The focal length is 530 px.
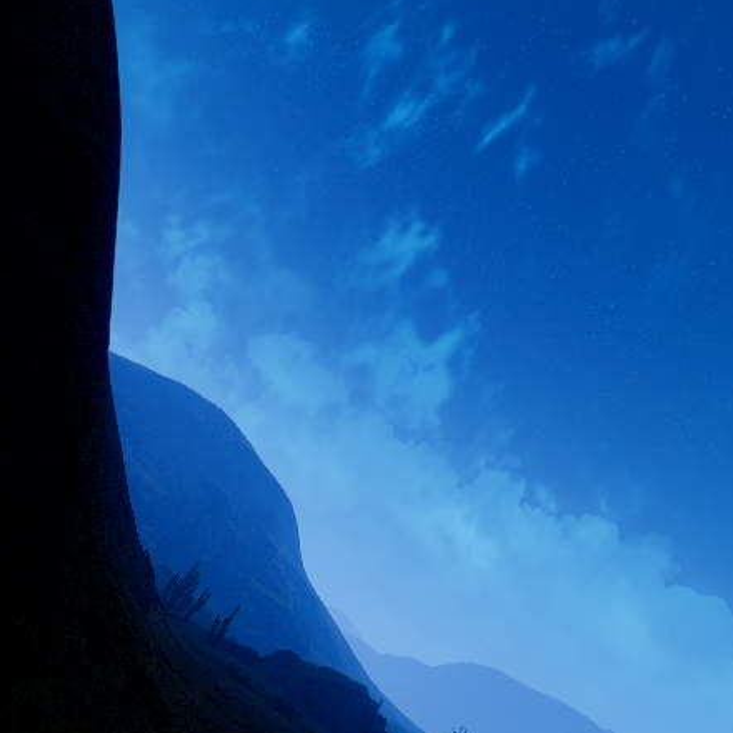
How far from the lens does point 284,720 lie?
89.7 ft

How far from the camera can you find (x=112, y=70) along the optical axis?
11035 millimetres

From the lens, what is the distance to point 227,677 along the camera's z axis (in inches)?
1092

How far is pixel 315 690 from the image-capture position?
50.2 m

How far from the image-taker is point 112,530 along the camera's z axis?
17.1 metres

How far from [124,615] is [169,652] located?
10.9m

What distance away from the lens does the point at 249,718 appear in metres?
18.6

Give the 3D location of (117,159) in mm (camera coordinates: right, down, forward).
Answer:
(-5063, -4133, 10593)

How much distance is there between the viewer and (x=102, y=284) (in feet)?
29.3

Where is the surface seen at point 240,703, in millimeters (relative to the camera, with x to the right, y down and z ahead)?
(-5217, 13913, 21002)

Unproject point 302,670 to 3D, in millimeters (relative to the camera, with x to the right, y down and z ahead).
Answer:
(-6802, 31623, 53489)

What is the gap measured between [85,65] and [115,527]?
47.8ft

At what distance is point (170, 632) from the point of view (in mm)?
23984

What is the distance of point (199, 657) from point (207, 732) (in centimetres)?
1753

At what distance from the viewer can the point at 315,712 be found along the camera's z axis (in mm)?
48775
